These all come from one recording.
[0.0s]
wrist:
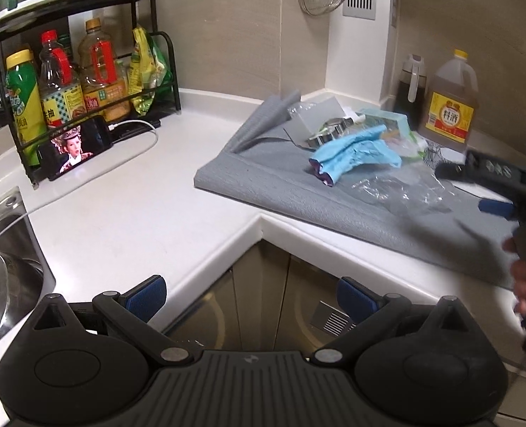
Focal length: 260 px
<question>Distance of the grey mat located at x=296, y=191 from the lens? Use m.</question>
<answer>0.315 meters</answer>
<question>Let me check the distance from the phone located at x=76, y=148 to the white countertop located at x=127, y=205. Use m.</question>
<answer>0.234 meters</answer>
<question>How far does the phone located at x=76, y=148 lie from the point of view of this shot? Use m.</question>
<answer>0.423 meters</answer>
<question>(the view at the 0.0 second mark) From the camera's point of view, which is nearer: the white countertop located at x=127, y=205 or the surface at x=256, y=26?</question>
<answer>the white countertop located at x=127, y=205</answer>
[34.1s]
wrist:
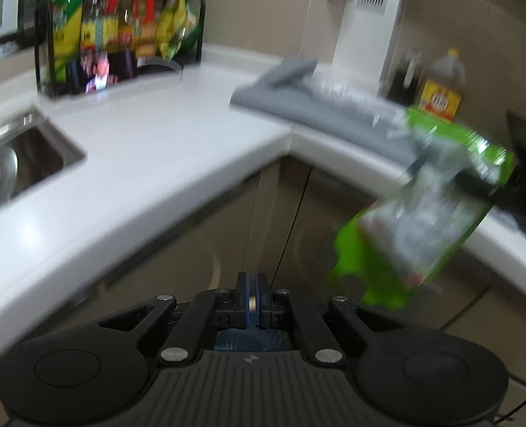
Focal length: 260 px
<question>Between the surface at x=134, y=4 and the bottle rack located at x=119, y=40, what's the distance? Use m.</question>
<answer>0.093 meters</answer>
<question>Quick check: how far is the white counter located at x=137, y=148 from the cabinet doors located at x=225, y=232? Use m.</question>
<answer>0.166 meters</answer>
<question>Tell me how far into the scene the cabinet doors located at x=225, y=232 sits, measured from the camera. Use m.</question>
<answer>0.363 meters</answer>
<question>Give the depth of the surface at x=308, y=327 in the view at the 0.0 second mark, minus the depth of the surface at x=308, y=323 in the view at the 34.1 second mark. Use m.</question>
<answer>0.365 meters</answer>
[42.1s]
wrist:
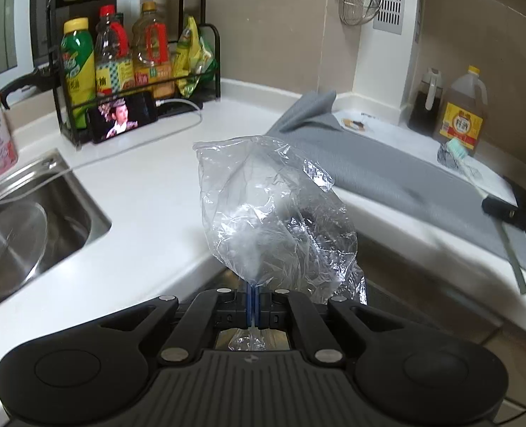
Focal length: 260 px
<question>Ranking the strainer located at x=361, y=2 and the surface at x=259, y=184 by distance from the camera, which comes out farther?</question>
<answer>the strainer located at x=361, y=2</answer>
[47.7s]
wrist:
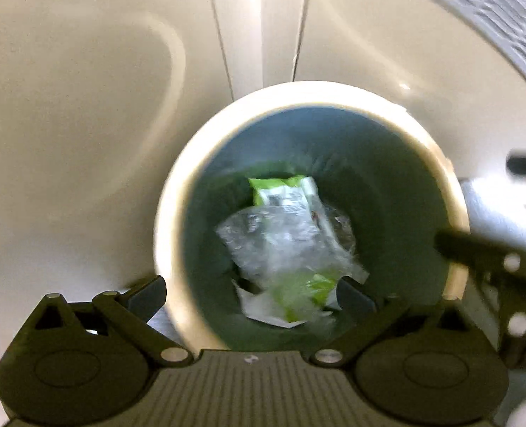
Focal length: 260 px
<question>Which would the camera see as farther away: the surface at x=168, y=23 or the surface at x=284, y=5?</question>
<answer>the surface at x=284, y=5</answer>
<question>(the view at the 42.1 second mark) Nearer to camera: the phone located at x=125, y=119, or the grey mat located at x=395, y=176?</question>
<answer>the grey mat</answer>
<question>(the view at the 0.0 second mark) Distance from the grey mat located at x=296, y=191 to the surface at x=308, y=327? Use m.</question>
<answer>0.266 meters</answer>
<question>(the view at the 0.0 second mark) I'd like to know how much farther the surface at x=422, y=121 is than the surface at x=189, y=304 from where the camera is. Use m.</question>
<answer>0.282 meters</answer>
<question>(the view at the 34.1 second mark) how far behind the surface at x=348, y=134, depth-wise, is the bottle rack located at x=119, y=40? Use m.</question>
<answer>0.078 meters</answer>
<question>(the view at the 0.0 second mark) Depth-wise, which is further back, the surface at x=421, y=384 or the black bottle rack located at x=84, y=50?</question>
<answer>the black bottle rack located at x=84, y=50</answer>
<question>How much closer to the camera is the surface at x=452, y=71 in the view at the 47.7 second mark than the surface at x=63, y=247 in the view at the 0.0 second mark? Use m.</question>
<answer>0.104 meters</answer>
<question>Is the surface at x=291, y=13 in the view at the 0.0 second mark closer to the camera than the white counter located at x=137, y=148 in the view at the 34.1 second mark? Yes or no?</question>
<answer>no</answer>
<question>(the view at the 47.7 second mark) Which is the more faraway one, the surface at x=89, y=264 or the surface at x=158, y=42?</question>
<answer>the surface at x=89, y=264</answer>
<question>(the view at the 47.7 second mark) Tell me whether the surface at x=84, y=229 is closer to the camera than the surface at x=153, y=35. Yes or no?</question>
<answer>no</answer>
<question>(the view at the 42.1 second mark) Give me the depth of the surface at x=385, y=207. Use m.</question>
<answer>0.337 meters</answer>
